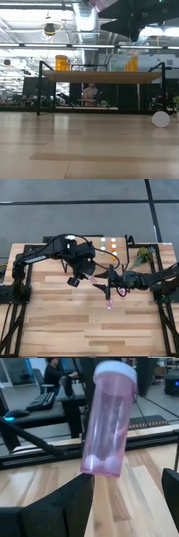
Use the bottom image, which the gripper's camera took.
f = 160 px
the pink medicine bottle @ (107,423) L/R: left
